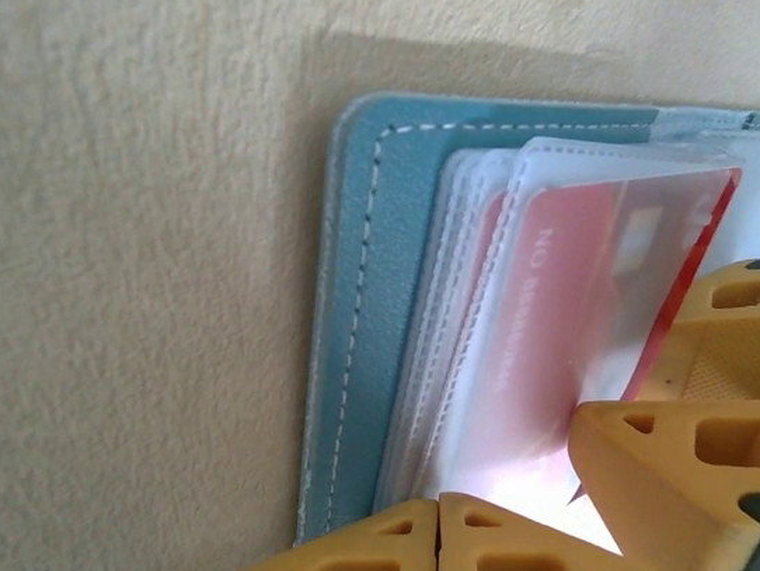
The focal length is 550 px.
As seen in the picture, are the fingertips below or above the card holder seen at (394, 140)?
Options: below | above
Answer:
below
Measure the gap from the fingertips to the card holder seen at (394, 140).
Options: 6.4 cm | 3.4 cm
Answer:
6.4 cm
